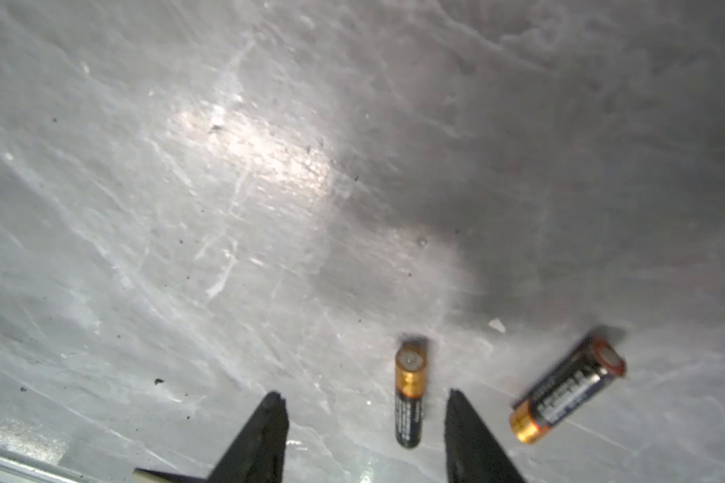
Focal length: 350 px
[INFO] distance camera to the battery at (x=592, y=366) (centimeters): 9.9
[INFO] object length the battery at (x=592, y=366) (centimeters): 4.3
